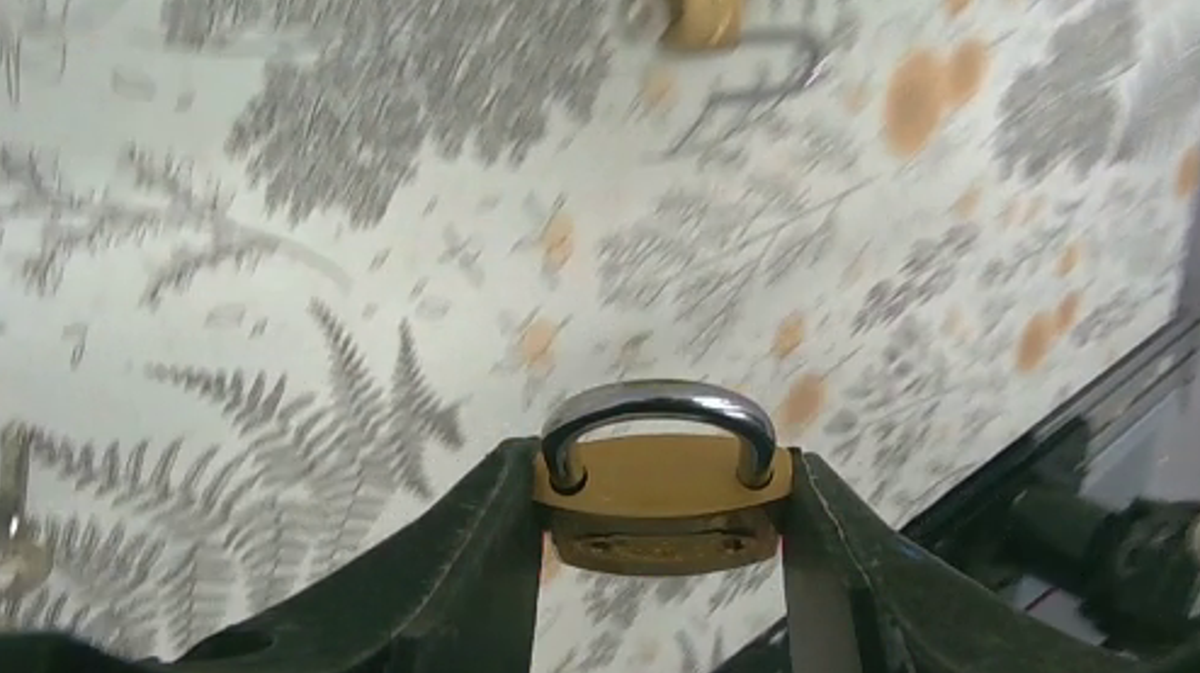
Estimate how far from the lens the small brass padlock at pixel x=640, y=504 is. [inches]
About 5.1 inches.
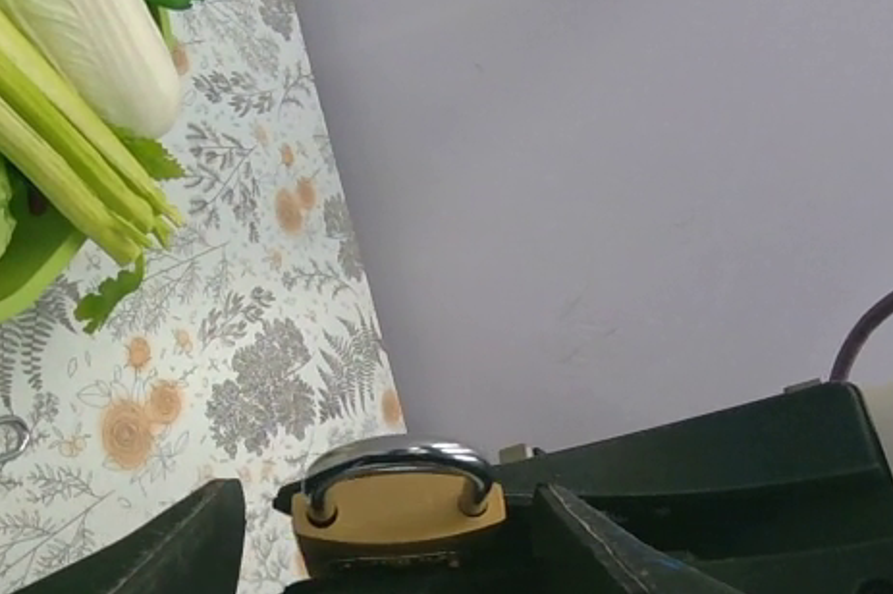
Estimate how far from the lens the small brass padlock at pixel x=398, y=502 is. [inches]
About 5.5 inches.
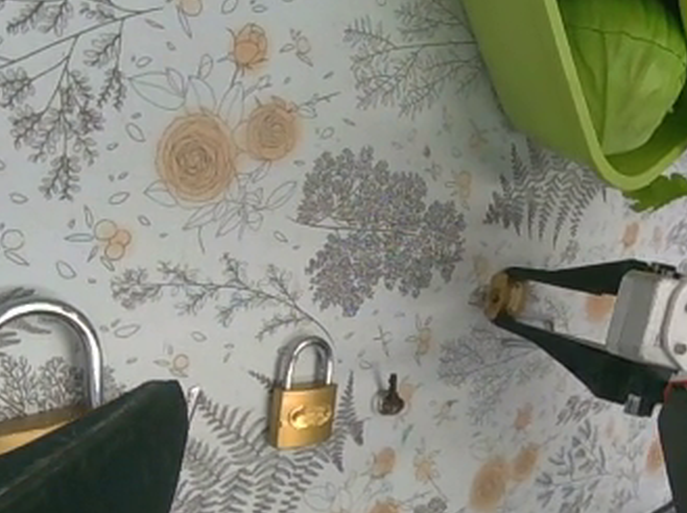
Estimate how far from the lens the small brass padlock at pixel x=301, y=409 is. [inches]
About 16.6 inches.
